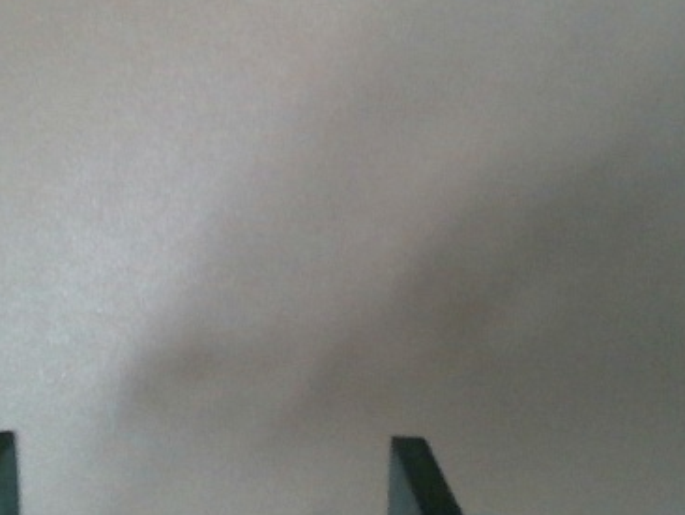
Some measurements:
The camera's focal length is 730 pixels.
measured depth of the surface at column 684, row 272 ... 8.5 in
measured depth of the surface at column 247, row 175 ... 8.2 in
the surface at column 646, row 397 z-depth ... 8.6 in
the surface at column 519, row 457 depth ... 8.6 in
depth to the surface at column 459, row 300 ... 8.4 in
